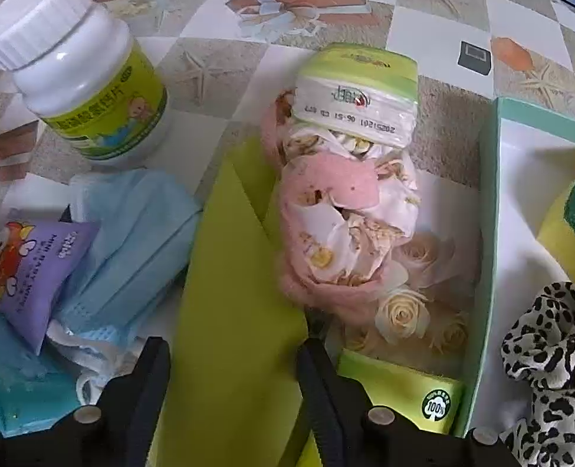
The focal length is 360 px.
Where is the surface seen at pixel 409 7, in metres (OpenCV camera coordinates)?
(0.087, -0.149, 0.198)

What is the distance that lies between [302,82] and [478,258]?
102mm

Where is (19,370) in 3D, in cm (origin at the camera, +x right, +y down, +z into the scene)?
(-9.9, 5.2, 10.1)

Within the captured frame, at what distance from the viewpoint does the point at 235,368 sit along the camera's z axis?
4.54 inches

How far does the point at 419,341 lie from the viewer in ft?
0.435

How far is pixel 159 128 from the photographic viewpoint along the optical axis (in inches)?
6.66

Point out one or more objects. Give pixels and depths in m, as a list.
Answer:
- hard pill bottle [82,83]: 0.117 m
- mint-edged box [489,212]: 0.126 m

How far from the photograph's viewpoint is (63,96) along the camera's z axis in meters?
0.117

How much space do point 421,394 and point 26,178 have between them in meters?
0.242

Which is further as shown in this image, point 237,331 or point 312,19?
point 312,19

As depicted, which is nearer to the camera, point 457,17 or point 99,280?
point 99,280

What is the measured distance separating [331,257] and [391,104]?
59 mm

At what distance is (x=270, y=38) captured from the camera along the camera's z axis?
198mm

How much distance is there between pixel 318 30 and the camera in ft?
0.644

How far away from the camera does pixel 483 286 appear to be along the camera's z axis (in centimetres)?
11.8

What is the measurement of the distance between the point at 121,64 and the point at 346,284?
0.407ft

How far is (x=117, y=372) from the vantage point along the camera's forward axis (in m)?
0.136

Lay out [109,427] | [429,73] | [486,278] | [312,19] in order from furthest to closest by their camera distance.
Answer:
1. [312,19]
2. [429,73]
3. [486,278]
4. [109,427]
